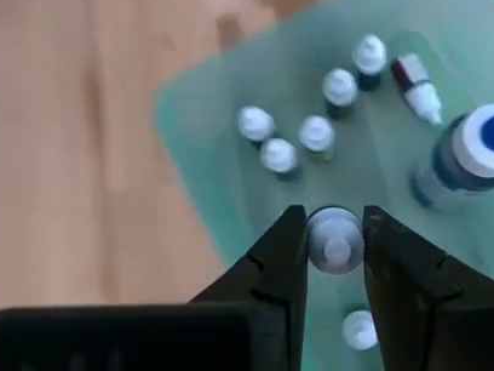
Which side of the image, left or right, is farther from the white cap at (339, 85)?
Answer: Left
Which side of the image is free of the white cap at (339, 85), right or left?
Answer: Left
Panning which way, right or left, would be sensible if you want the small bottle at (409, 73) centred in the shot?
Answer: Right
